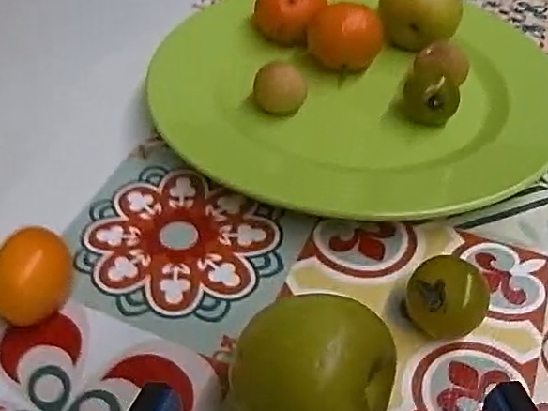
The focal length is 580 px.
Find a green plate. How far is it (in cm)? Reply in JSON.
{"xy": [347, 159], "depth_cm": 26.1}
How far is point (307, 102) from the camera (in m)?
0.289
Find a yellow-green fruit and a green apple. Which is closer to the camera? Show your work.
Yellow-green fruit: at (446, 298), depth ≈ 19.0 cm
Green apple: at (315, 361), depth ≈ 14.9 cm
Depths: 14.9 < 19.0
Closer to the camera: green apple
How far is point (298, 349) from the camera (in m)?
0.150
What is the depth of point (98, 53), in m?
0.332
